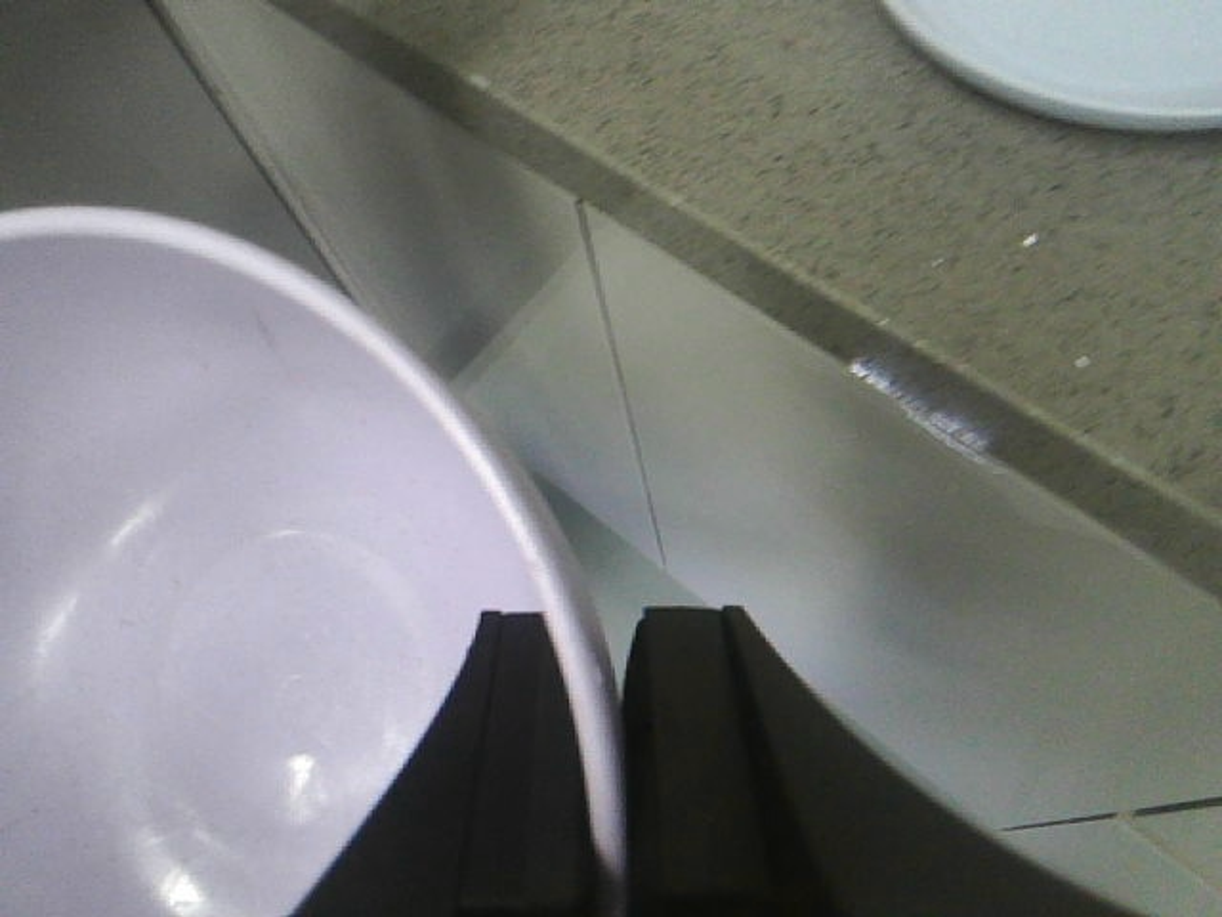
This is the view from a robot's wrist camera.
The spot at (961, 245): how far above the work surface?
It's 0.0 cm up.

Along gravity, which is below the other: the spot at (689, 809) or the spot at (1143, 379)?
It's the spot at (1143, 379).

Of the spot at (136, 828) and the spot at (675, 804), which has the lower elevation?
It's the spot at (136, 828).

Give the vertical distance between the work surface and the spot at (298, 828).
It's 15.6 cm up.

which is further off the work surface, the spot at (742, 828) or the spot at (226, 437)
The spot at (742, 828) is higher.

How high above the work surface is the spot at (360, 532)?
Its height is 17.5 cm.

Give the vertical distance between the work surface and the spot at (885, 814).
It's 23.2 cm up.

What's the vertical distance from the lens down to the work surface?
It's 31.4 cm up.

